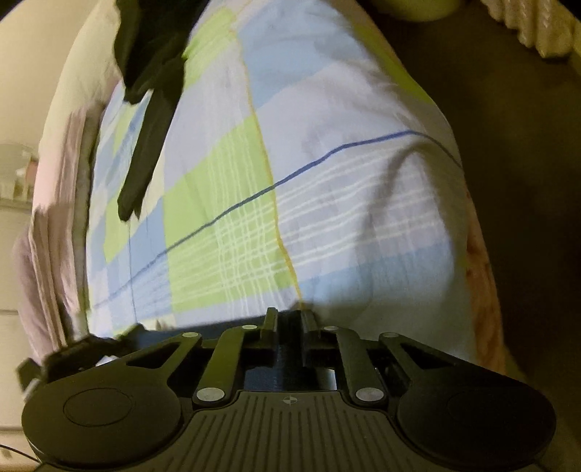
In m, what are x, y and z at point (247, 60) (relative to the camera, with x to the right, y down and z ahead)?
(-0.044, -0.182, 0.212)

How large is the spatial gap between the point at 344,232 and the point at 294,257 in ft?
0.126

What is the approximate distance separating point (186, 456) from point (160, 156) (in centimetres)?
34.6

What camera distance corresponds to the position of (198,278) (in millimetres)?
237

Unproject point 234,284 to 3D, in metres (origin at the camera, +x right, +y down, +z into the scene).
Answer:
(-0.046, 0.027, 0.206)

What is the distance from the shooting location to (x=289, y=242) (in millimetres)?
173

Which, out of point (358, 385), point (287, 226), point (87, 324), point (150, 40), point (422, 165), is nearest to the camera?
point (358, 385)

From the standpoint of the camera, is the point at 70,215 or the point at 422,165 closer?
the point at 422,165

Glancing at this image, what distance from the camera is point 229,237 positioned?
0.211 m

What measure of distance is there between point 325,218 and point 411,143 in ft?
0.214

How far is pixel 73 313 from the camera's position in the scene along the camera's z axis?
1.887ft

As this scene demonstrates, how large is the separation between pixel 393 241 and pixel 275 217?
0.082 meters

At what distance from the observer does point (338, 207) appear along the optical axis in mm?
151

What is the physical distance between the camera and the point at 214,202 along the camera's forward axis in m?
0.226

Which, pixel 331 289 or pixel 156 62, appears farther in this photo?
pixel 156 62

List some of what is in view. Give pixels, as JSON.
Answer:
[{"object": "dark floor", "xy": [516, 145]}]

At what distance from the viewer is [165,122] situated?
30.5cm

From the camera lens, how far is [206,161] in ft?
0.779
